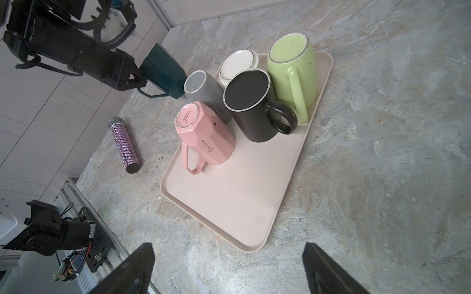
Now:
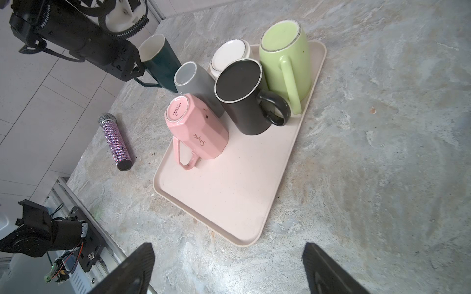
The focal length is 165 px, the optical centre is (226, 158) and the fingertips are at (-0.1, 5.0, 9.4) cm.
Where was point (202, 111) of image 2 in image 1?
[211, 118]
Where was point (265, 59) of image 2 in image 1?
[273, 70]
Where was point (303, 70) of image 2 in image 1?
[310, 81]
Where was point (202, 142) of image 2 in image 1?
[210, 148]
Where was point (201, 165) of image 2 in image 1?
[208, 170]
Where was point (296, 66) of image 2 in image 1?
[303, 77]
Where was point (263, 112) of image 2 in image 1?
[270, 120]
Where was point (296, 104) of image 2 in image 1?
[303, 113]
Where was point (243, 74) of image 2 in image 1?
[252, 84]
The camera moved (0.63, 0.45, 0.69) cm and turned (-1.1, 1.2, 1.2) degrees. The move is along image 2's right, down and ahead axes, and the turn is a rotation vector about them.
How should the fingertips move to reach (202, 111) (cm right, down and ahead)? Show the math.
In image 1: (211, 118)
Lens distortion: small
Without the rotation = (211, 118) rotated by (1.1, -1.2, -1.2) degrees = (207, 115)
Disparity in x = 207 − 202 = 5 px, too small to triangulate
Estimated depth ≈ 27.2 cm
Right of the camera ≈ -3.9 cm
Down from the camera ≈ -7.2 cm
From the fingertips = (right, down, depth) − fingertips = (-3.9, -7.2, 27.2) − (-0.1, 5.0, 9.4) = (-3.8, -12.2, 17.8) cm
Between the fingers? no
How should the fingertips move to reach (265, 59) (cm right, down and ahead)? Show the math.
In image 1: (273, 70)
Lens distortion: small
Without the rotation = (273, 70) rotated by (1.1, -1.2, -1.2) degrees = (268, 65)
Disparity in y = 65 − 59 = 6 px, too small to triangulate
Estimated depth ≈ 24.6 cm
Right of the camera ≈ 5.8 cm
Down from the camera ≈ -13.8 cm
From the fingertips = (right, down, depth) − fingertips = (5.8, -13.8, 24.6) − (-0.1, 5.0, 9.4) = (5.9, -18.8, 15.2) cm
Between the fingers? no
